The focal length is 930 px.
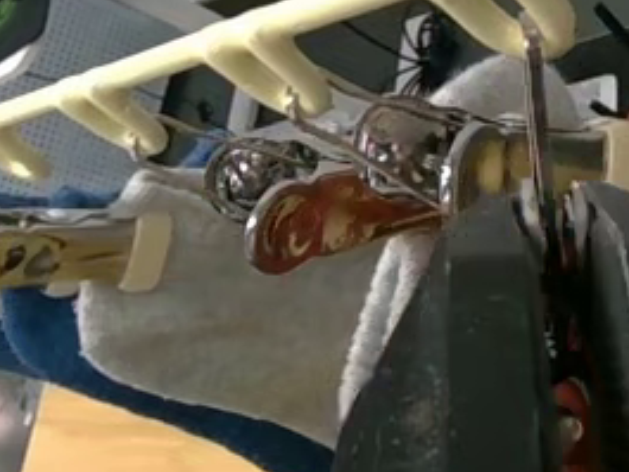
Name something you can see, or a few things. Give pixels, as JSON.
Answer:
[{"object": "end clip", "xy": [528, 160]}]

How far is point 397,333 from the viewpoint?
77mm

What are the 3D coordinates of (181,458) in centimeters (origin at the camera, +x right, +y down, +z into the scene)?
(-6.9, 11.9, 53.7)

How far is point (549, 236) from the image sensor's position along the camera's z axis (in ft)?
0.31

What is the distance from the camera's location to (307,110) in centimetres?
13.7

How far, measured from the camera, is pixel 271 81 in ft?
0.45

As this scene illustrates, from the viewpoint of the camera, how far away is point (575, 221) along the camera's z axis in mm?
95

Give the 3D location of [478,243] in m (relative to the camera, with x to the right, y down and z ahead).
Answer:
(0.015, 0.001, 0.083)

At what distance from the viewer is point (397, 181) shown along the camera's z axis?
124 mm

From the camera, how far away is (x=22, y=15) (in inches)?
42.04

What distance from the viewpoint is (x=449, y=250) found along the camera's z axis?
0.270 ft
